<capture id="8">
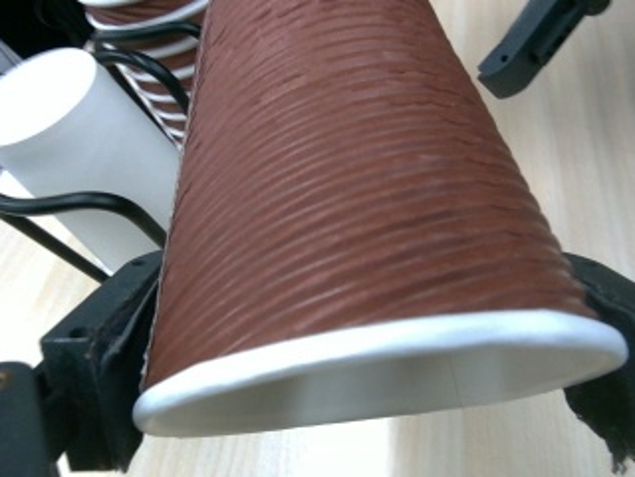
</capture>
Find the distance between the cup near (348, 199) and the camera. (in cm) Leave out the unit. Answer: 5.3
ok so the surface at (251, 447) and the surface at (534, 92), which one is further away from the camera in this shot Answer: surface at (534, 92)
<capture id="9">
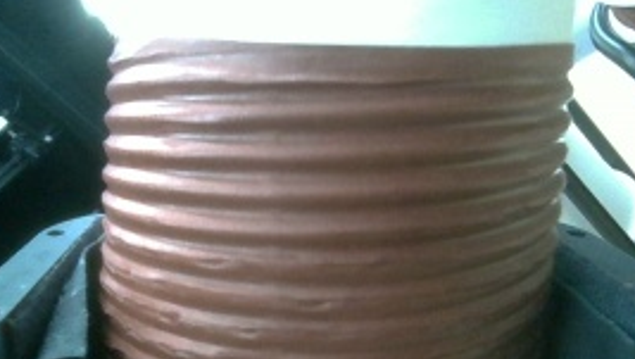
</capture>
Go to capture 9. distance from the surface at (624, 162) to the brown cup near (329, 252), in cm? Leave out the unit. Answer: 22.5
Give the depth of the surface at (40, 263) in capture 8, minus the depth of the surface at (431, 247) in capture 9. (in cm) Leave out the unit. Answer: 26.4
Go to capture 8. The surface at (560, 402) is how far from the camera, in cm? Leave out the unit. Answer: 19.3
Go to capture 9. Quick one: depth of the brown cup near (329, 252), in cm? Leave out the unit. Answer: 5.9
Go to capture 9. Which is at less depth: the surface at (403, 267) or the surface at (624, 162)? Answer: surface at (403, 267)
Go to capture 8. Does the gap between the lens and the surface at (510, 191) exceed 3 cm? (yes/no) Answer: Yes
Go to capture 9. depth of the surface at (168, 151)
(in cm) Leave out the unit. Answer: 6.1
